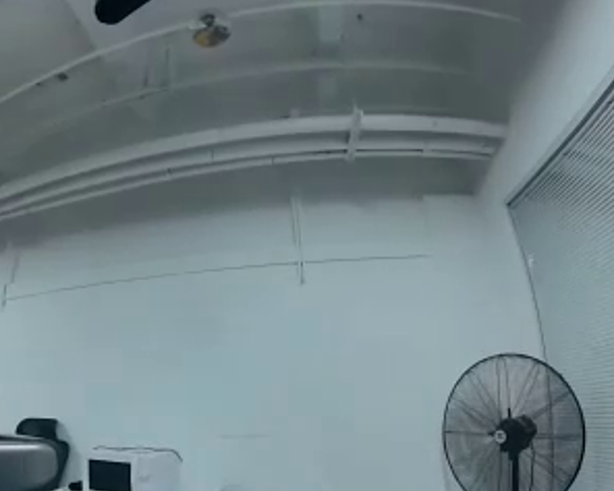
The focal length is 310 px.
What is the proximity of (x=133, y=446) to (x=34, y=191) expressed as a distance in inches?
82.45

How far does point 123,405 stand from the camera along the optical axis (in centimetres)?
168.4

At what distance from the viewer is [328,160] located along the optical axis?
2.657 metres

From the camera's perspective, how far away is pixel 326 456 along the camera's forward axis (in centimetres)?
163.0

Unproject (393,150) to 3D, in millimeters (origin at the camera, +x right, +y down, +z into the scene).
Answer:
(569, -635, 2213)

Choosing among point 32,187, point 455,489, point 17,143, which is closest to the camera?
point 455,489

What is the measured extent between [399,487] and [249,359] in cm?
124.2

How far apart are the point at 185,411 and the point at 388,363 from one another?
1339 mm

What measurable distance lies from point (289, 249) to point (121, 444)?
1.795m

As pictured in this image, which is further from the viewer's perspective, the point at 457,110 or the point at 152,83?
the point at 457,110

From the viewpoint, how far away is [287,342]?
1944 mm

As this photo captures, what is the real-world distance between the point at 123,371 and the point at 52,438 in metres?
0.768

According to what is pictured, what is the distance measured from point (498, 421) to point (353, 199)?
171.6cm

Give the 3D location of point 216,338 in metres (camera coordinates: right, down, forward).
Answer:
(-0.575, 0.591, 1.934)

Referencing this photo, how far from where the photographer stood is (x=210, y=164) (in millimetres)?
2119

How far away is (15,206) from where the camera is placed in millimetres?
1951

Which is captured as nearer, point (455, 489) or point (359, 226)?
point (455, 489)

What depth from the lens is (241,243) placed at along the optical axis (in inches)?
89.34

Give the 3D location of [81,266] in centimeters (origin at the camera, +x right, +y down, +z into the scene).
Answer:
(-178.6, 6.8, 217.4)

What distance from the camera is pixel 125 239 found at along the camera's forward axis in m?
2.284

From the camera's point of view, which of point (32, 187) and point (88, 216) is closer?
point (32, 187)

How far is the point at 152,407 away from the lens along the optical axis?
169.3 centimetres

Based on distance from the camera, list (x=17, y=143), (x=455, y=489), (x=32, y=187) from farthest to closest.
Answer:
(x=17, y=143)
(x=32, y=187)
(x=455, y=489)
